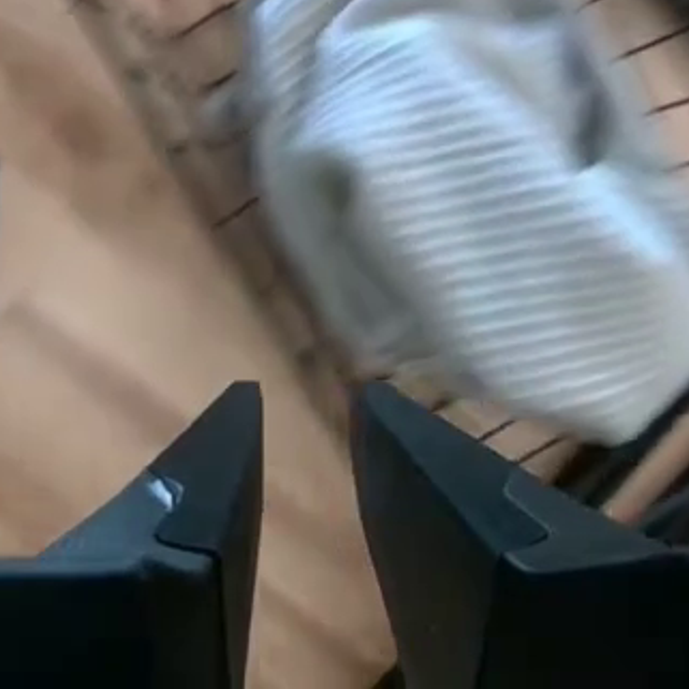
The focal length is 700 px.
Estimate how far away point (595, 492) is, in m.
0.359
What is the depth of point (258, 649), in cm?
37.2
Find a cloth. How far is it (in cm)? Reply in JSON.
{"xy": [486, 220], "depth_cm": 25.3}
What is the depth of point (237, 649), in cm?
7.4
